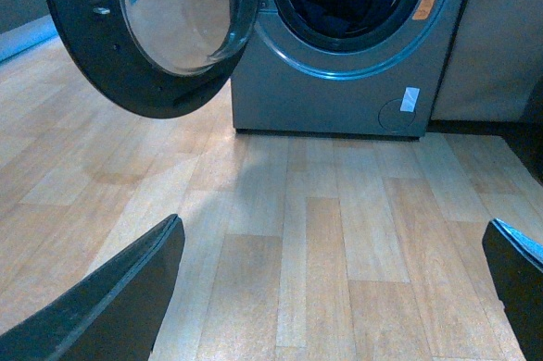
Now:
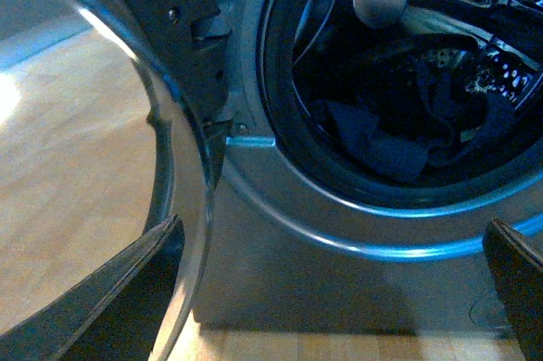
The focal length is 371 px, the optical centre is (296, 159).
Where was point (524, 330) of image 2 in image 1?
on the gripper
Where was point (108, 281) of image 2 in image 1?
on the gripper
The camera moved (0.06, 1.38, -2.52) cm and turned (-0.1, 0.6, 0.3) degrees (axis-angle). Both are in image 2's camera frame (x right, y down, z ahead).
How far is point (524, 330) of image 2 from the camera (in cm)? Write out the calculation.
In image 1: it moves with the camera, so can't triangulate
Estimated depth ≈ 8.2 cm
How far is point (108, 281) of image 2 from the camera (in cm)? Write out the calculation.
In image 1: it moves with the camera, so can't triangulate
Estimated depth ≈ 7.1 cm
